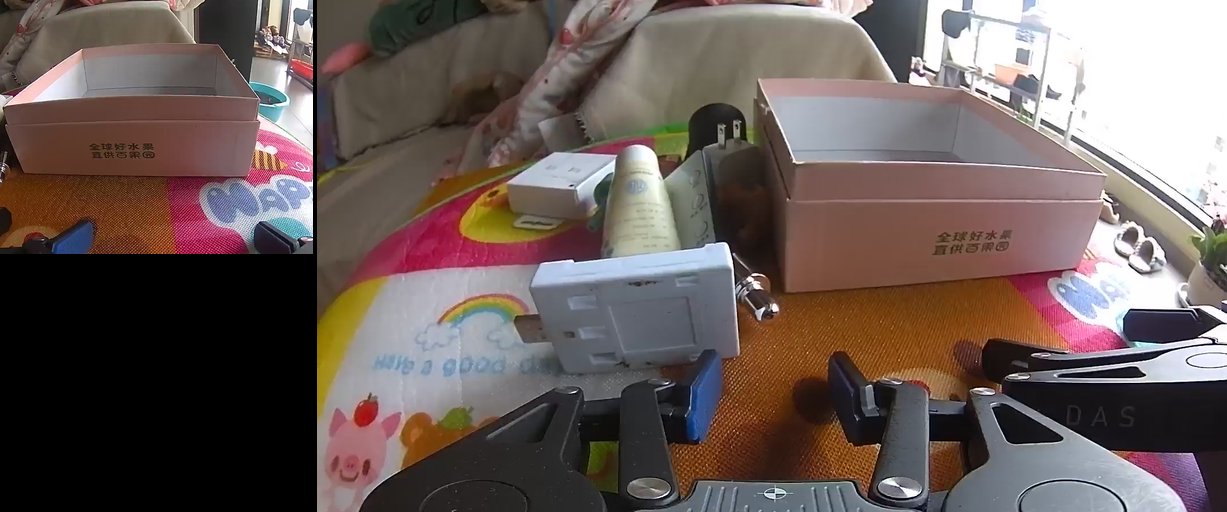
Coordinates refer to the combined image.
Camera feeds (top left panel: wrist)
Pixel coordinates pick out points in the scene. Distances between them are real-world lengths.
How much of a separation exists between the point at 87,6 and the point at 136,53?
204mm

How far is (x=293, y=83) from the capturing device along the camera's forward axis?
2103mm

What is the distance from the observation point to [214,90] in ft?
1.127

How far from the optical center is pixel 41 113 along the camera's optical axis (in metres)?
0.173

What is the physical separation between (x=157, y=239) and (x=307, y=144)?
1.344 m

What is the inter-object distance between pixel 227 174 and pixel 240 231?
5.3cm

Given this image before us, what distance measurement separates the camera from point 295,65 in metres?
2.235

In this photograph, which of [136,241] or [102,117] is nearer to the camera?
[136,241]

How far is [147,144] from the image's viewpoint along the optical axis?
7.01 inches

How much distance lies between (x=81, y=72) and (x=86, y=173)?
19.3 cm

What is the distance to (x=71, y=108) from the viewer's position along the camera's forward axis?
16.9 cm

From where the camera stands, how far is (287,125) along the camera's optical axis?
1370 mm

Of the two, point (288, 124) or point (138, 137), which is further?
point (288, 124)

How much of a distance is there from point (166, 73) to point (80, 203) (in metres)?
0.232

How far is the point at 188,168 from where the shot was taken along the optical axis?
186 mm

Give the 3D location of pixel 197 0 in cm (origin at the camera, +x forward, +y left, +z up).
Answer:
(57.9, -10.0, 33.7)

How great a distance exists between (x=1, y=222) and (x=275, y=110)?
1319mm

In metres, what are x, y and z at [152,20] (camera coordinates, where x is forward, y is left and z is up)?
(0.414, 0.009, 0.191)

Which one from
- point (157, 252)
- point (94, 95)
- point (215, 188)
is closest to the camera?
point (157, 252)

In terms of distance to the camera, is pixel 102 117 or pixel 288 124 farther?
pixel 288 124

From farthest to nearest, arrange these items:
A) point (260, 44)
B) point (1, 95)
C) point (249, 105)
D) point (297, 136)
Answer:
point (260, 44) → point (297, 136) → point (1, 95) → point (249, 105)

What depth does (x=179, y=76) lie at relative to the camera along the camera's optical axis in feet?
1.146

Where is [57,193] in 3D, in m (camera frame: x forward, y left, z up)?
(0.180, 0.080, -0.051)
